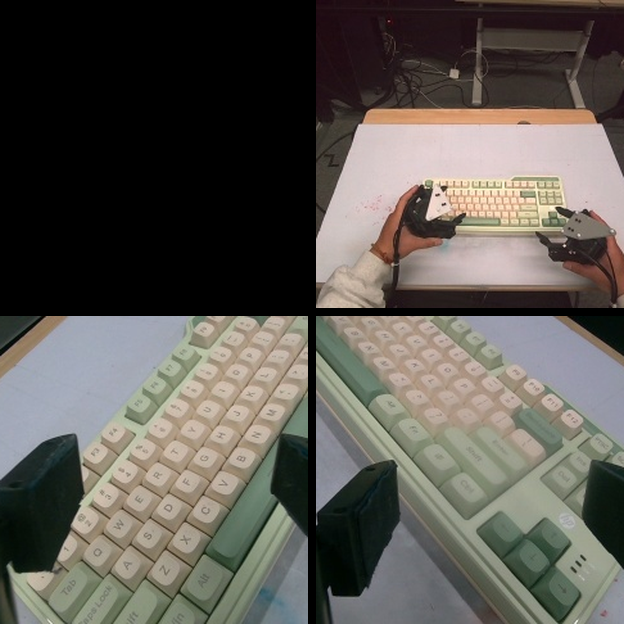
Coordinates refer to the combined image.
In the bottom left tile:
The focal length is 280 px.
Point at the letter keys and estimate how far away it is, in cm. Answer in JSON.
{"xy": [193, 484], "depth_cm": 16.1}
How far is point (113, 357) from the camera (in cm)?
30.8
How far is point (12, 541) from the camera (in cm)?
7.5
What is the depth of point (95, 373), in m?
0.303
